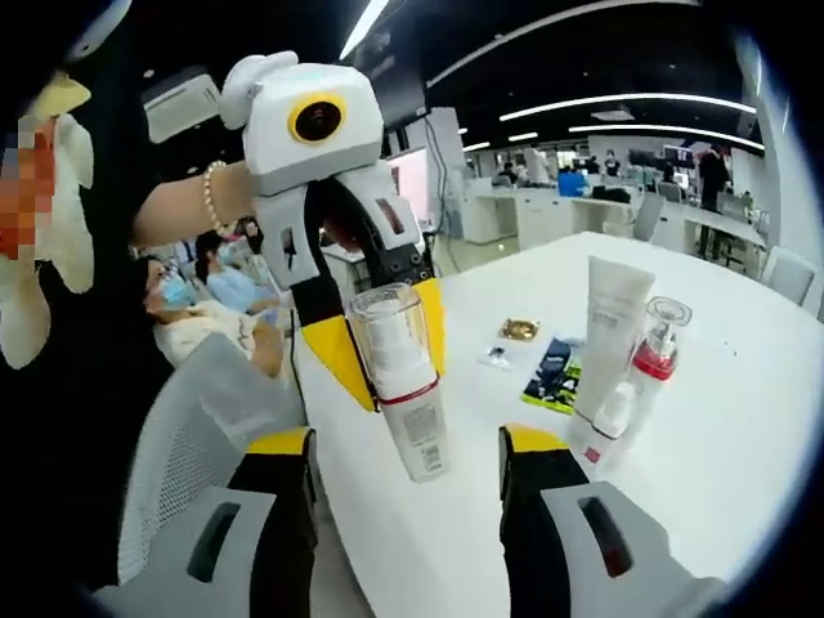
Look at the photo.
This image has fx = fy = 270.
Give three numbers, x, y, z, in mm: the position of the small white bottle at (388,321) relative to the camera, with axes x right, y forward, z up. (-7, 101, -4)
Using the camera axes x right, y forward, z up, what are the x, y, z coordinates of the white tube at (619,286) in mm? (160, 159, 18)
